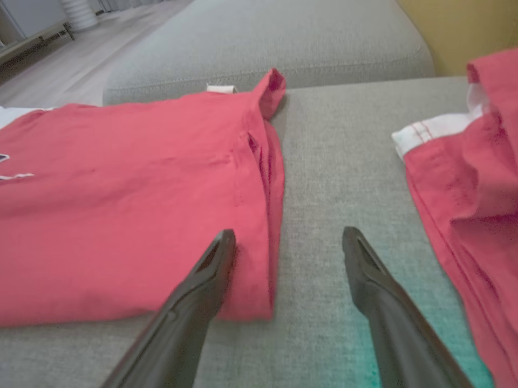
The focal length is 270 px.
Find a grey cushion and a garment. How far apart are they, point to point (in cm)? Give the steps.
Grey cushion: at (334, 42), depth ≈ 37.1 cm
Garment: at (96, 193), depth ≈ 14.4 cm
Offset in the image plane ≈ 29.0 cm
Depth offset = 37.1 − 14.4 = 22.7 cm
Distance = √(offset in the image plane² + depth offset²) = √(29.0² + 22.7²) = 36.8 cm
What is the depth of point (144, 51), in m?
0.449
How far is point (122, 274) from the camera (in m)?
0.111
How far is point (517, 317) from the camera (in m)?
0.082
